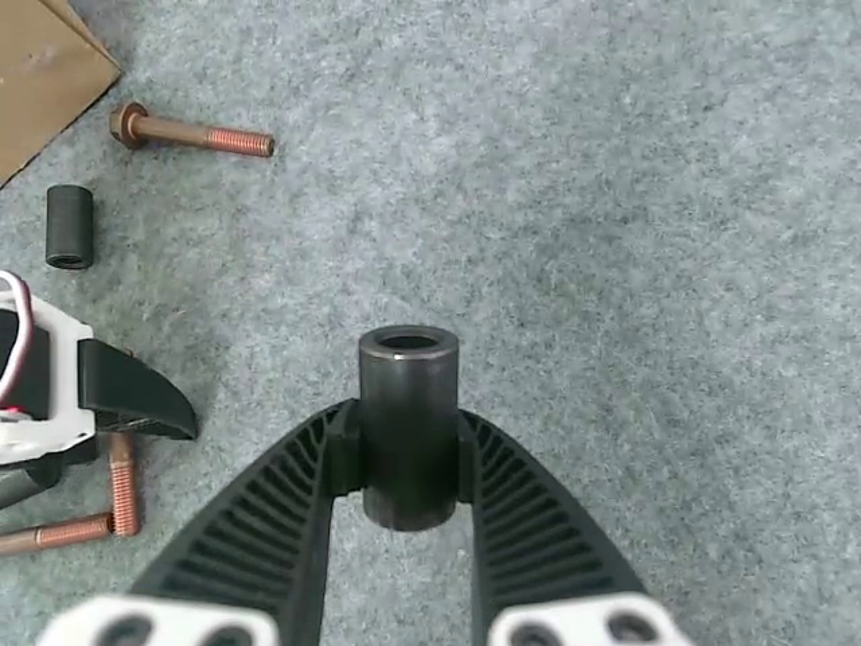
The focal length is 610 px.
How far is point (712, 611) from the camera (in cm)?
20.5
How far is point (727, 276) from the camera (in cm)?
22.7
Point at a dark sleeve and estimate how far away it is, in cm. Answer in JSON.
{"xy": [408, 392], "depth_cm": 11.6}
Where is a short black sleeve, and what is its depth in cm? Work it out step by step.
Position in the image: (71, 226)
Edges: (69, 185), (69, 268)
Apparent span = 268 − 185 = 83 px
True span ≈ 3.7 cm
Depth = focal length × true span / apparent span = 610 × 3.7 / 83 = 27.2 cm
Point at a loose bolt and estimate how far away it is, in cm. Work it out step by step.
Position in the image: (189, 131)
Edges: (109, 120), (267, 157)
Apparent span = √((267 − 109)² + (157 − 120)²) = 162 px
True span ≈ 7.4 cm
Depth = focal length × true span / apparent span = 610 × 7.4 / 162 = 27.9 cm
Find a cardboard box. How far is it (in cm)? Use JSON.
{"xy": [42, 69], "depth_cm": 26.1}
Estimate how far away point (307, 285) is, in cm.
25.5
